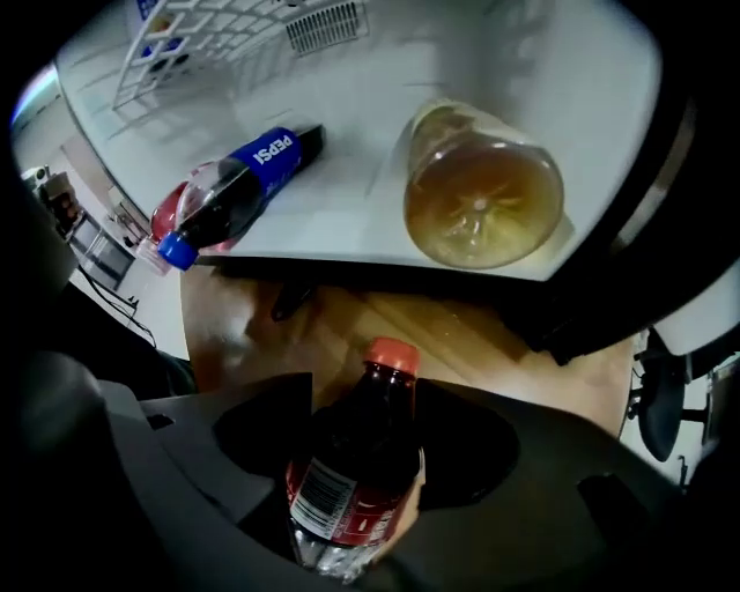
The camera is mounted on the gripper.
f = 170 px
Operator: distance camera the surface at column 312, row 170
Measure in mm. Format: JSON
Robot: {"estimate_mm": 214}
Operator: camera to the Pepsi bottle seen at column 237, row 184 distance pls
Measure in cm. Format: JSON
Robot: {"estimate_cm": 12.2}
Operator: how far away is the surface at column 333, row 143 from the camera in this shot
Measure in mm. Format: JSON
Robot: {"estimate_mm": 223}
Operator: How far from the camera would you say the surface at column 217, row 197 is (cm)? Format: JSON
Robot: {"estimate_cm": 11.0}
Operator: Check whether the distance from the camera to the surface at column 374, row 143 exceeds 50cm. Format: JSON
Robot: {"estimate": false}
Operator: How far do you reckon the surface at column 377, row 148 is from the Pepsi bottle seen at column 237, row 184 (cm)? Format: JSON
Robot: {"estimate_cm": 20.3}
